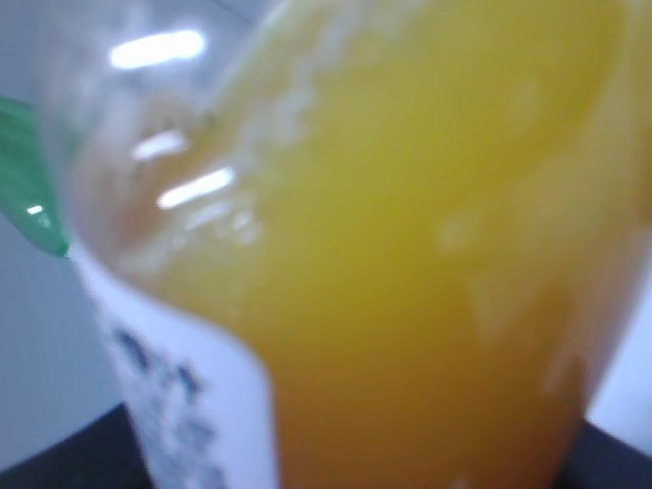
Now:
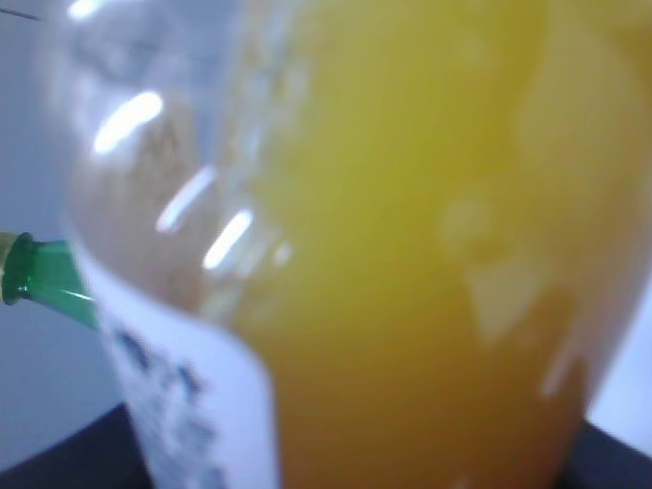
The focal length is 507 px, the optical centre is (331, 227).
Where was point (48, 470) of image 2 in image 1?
on the gripper
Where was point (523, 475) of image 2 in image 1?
on the gripper
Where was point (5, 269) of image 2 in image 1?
out of view
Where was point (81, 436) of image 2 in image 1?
on the gripper
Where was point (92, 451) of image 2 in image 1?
on the gripper
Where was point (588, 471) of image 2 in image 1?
on the gripper
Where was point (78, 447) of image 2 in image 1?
on the gripper
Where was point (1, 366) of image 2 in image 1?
out of view
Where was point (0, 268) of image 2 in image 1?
out of view
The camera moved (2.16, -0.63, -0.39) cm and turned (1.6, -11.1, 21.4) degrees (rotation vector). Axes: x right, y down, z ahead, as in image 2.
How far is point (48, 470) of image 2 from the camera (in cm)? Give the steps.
In image 1: it moves with the camera, so can't triangulate
Estimated depth ~ 6.4 cm
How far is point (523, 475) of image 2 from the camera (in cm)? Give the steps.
In image 1: it moves with the camera, so can't triangulate
Estimated depth ~ 7.3 cm
